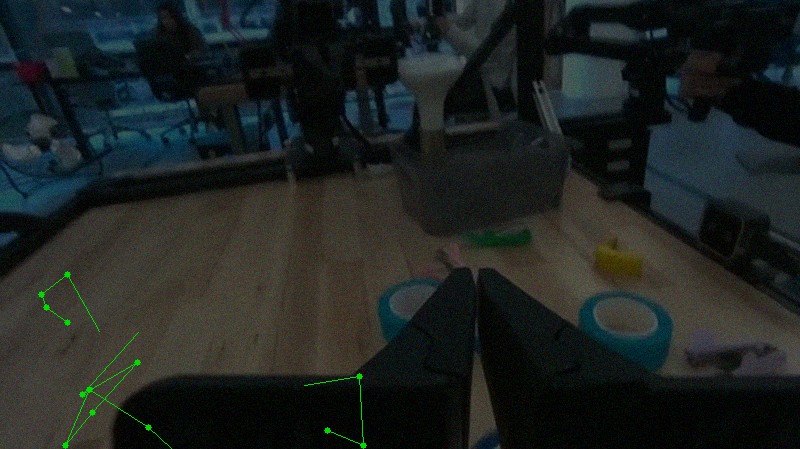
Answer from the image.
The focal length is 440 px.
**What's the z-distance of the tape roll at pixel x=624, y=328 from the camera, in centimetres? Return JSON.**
{"estimate_cm": 30.4}

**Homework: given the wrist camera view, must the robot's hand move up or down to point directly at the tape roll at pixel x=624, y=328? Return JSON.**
{"estimate": "down"}

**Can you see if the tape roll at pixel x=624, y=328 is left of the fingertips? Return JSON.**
{"estimate": false}

